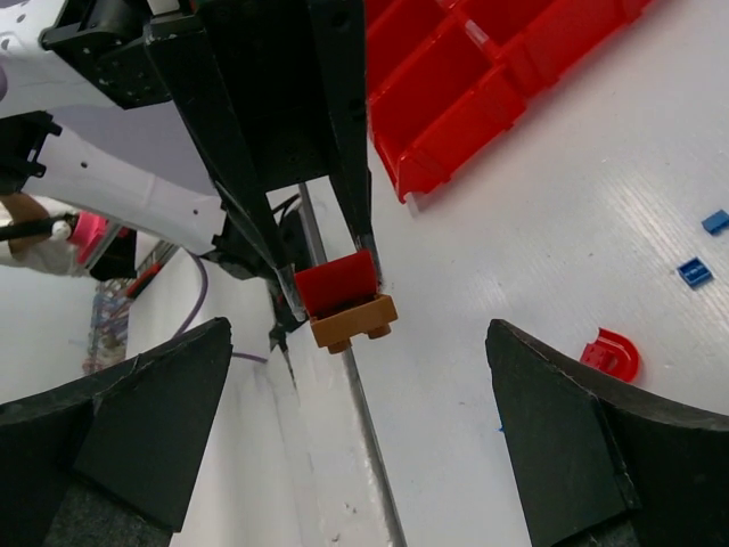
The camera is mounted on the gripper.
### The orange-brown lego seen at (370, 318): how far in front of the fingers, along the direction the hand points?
1.0 cm in the pointing direction.

